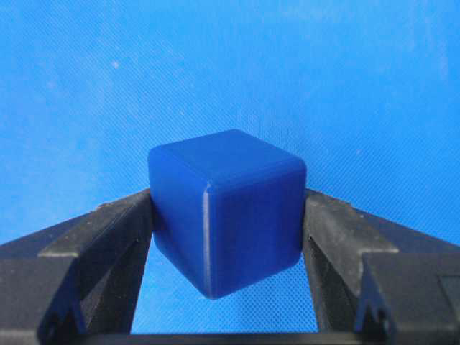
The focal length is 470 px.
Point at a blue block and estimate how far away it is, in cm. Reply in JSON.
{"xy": [226, 208], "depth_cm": 10.7}
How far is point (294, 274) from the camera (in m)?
0.205
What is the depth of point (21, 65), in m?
0.230
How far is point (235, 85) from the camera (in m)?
0.225
